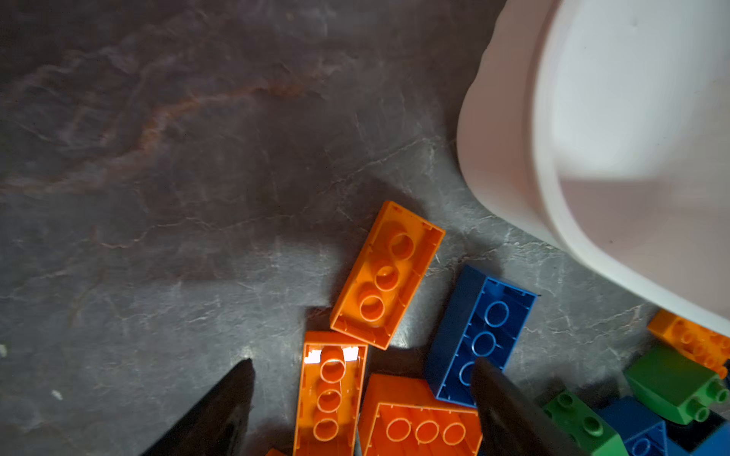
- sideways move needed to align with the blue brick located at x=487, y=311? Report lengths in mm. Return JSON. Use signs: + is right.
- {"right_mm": 65}
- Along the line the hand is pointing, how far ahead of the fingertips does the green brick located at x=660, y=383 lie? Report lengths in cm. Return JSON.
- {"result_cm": 4.2}
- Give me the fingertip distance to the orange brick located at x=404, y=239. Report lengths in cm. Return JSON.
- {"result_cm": 6.0}
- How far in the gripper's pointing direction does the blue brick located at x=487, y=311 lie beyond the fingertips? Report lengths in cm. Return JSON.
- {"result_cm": 3.7}
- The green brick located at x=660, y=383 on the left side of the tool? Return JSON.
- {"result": false}
